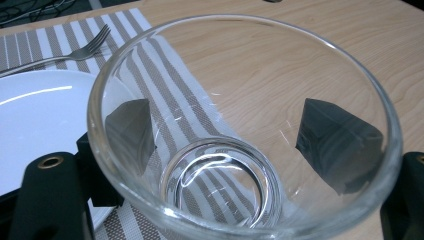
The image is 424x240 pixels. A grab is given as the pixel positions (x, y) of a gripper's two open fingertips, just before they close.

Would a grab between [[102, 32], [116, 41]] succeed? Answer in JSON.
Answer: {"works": true}

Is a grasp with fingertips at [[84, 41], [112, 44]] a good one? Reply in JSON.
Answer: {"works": true}

